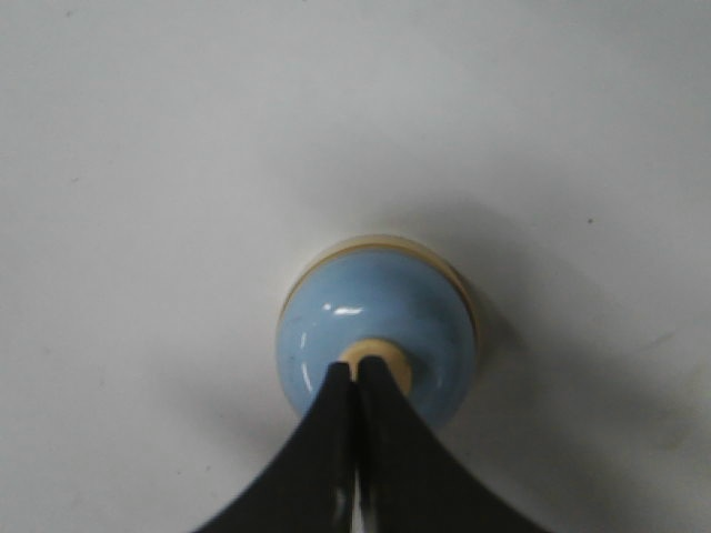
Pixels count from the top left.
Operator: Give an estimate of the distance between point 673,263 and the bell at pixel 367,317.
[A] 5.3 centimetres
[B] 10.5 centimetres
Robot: B
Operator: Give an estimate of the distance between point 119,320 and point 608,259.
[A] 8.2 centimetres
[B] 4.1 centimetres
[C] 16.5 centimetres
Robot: C
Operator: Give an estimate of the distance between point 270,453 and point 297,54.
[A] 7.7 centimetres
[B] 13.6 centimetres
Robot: B
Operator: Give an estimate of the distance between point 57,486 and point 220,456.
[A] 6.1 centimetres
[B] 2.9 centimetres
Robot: A
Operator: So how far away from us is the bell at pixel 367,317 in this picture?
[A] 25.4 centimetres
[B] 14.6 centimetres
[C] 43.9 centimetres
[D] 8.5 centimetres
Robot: B
